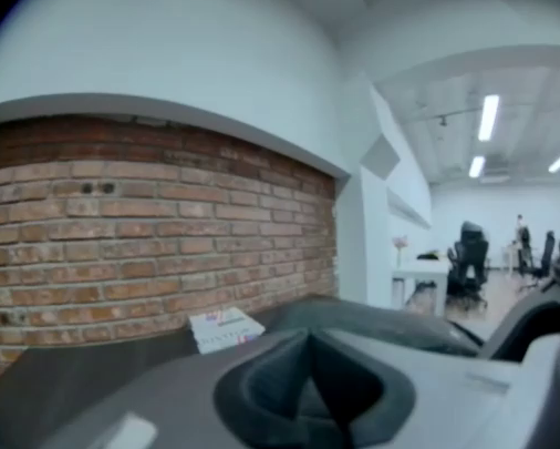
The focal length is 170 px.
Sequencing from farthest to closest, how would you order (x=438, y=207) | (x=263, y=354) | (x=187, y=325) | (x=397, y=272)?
(x=438, y=207)
(x=397, y=272)
(x=187, y=325)
(x=263, y=354)

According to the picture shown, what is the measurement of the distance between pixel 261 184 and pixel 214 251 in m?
0.33

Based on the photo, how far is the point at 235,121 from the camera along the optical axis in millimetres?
515

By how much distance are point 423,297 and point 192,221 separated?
9.961 ft

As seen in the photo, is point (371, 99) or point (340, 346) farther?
point (371, 99)

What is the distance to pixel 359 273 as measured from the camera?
0.84 meters

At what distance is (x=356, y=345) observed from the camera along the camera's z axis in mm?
64

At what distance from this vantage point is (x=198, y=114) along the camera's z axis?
0.46 metres

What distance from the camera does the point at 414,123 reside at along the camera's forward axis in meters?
2.07

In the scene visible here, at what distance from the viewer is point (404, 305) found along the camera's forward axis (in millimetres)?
1607

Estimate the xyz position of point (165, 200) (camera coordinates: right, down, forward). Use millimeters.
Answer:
(-358, -83, 484)

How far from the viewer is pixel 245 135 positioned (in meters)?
0.59

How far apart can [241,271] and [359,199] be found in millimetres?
722

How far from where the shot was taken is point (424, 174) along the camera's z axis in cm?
332.0

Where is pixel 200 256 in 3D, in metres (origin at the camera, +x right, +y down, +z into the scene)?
(-0.263, 0.100, 0.527)

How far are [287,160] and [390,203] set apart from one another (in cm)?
143.2

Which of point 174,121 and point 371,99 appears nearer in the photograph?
point 174,121

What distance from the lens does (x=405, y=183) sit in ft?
5.49

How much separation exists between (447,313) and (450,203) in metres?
3.38

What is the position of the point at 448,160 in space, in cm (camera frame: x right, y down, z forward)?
(379.1, -167.6, 262.6)

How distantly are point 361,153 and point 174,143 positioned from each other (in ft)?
2.94

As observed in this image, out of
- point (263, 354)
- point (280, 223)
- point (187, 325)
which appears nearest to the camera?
point (263, 354)
